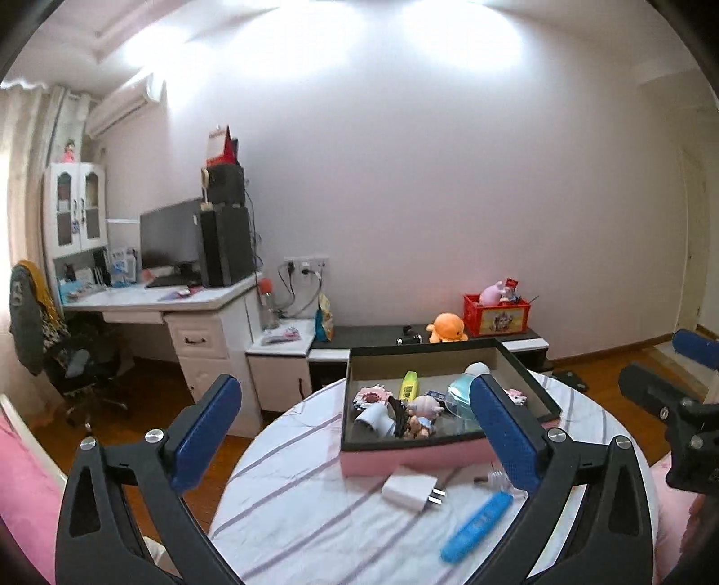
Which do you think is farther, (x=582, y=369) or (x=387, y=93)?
(x=582, y=369)

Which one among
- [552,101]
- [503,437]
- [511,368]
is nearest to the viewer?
[503,437]

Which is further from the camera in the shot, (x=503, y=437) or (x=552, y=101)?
(x=552, y=101)

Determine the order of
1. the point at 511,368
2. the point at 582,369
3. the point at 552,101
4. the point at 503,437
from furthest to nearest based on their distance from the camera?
the point at 582,369, the point at 552,101, the point at 511,368, the point at 503,437

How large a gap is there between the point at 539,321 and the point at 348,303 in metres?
1.195

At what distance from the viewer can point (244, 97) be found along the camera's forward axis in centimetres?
122.4

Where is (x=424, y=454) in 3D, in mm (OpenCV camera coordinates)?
(78, 173, 259)

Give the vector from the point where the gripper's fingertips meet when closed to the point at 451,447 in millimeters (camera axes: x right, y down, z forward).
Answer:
(108, 130, 126)

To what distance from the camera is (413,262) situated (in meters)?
1.414

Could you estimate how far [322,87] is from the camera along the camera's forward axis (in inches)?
47.00

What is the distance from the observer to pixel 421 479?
23.9 cm

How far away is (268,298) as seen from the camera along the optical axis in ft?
4.547

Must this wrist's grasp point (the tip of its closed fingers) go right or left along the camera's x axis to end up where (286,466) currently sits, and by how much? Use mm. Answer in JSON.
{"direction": "left", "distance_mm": 80}

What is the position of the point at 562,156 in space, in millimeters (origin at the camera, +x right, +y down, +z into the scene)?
(1286, -855, 1169)

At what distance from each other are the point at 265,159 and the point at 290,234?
0.451 m

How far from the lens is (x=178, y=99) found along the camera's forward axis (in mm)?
1226

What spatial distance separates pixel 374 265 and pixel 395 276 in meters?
0.129

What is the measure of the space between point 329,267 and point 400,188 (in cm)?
55.5

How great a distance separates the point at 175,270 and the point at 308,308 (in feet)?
2.926

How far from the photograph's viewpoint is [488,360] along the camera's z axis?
461mm

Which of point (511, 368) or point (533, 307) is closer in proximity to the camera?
point (511, 368)

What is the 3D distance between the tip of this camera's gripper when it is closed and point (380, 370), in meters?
0.357

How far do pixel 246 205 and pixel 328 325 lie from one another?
79.0 cm

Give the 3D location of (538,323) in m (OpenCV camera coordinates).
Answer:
(1.163, 0.174, 1.451)

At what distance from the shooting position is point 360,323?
4.994 feet

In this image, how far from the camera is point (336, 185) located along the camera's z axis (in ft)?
4.398

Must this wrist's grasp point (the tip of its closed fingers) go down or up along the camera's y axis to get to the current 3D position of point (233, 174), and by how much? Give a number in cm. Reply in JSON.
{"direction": "up", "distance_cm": 61.8}
